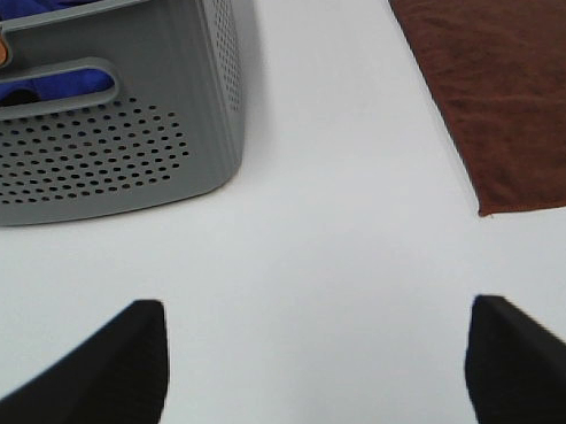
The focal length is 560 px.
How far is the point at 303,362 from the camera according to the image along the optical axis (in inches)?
15.13

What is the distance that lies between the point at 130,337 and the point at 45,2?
494 millimetres

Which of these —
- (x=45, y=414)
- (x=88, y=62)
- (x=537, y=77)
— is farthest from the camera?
(x=537, y=77)

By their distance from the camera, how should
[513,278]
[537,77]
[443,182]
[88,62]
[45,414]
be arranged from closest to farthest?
[45,414], [88,62], [513,278], [443,182], [537,77]

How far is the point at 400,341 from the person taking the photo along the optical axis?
38.5cm

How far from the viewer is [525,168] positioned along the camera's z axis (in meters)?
0.464

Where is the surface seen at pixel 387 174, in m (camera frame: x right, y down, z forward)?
(0.089, -0.032, 0.479)

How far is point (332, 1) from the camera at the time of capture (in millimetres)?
648

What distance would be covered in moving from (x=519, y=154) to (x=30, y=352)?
409mm

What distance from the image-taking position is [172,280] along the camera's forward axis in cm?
43.6

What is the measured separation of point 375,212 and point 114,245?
0.692 feet

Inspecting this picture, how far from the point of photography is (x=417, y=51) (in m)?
0.576

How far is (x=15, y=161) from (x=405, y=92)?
34.1 cm

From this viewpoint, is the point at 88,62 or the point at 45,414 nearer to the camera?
the point at 45,414

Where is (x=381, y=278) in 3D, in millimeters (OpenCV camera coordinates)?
(73, 49, 416)

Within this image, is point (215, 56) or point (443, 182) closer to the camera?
point (215, 56)

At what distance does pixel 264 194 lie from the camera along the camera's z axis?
479mm

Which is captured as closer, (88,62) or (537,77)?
(88,62)

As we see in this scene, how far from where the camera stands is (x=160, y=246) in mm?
457

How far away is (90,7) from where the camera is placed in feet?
1.057

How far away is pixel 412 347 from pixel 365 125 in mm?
219

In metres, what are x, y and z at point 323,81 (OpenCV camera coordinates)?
(0.040, -0.132, 0.563)

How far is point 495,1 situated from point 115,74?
0.454 metres
